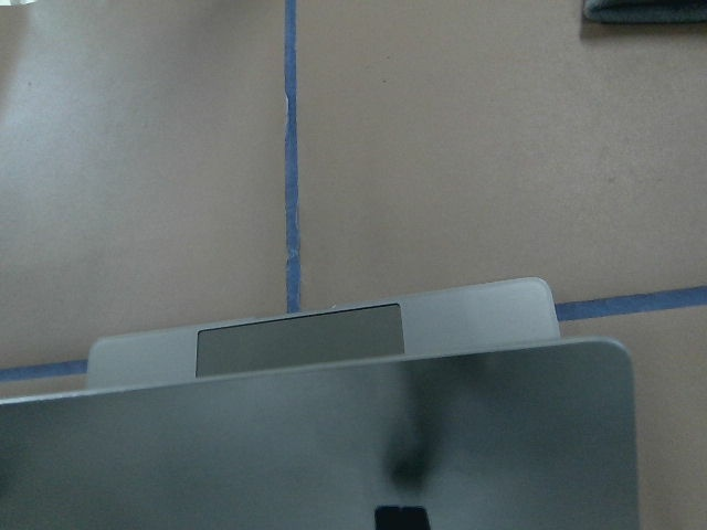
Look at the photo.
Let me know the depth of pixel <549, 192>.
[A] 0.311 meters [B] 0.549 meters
A
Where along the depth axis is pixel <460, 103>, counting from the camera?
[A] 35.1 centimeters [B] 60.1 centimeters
A
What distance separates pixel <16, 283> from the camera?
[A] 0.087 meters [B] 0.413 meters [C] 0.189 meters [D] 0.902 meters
B
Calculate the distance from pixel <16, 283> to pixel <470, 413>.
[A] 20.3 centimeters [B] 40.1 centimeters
B
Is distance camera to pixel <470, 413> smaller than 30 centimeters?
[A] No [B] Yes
B
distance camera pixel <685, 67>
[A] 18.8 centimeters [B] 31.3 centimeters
B
